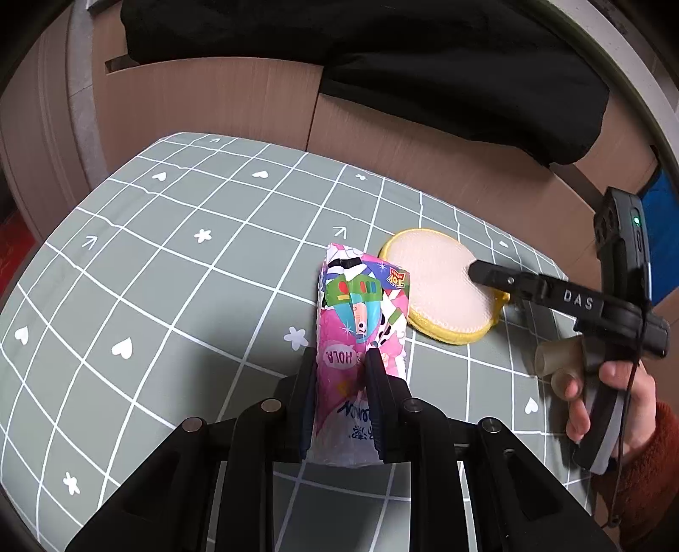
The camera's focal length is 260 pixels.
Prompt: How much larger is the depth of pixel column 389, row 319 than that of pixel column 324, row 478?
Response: 3.6 centimetres

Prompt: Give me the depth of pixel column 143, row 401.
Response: 9.6 centimetres

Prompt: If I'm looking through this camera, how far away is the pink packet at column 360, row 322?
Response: 12.4 centimetres

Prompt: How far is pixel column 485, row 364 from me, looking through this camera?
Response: 16.5 centimetres

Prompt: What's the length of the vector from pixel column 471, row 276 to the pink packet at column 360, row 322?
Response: 12.1 centimetres

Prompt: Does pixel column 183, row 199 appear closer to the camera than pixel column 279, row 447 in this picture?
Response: nope

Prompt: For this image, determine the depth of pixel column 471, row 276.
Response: 19.3 centimetres

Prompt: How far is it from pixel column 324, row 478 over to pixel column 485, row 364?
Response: 13.6 centimetres

